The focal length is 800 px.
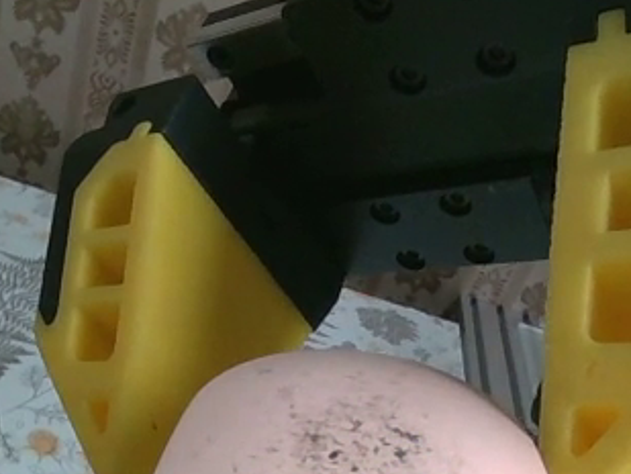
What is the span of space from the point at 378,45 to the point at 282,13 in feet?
0.057

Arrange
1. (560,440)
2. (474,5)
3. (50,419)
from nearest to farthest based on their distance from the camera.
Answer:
(560,440)
(474,5)
(50,419)

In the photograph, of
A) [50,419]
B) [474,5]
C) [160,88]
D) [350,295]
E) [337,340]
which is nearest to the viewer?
[474,5]

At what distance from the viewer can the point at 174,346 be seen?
133 mm

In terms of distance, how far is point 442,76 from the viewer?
14.0cm

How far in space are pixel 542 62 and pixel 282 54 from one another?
2.00 inches

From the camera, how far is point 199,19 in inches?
29.32

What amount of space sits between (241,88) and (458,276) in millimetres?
683

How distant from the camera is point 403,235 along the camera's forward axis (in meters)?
0.171

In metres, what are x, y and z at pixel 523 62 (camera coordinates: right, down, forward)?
(0.034, -0.028, 0.133)

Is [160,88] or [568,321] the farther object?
[160,88]

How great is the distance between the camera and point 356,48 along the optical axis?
0.141 metres

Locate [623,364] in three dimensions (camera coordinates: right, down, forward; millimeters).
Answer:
(34, 14, 86)

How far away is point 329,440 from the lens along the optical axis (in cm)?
7.3

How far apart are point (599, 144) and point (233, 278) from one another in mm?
75

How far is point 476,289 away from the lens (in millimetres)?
833

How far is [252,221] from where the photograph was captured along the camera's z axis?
159 mm

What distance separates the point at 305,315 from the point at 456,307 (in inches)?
26.60

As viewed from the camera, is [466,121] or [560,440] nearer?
[560,440]

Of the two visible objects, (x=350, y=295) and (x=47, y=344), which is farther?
(x=350, y=295)

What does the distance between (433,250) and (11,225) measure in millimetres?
593

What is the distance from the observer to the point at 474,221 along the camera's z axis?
0.160m

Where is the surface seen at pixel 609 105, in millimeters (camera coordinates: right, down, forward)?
(36, -16, 99)
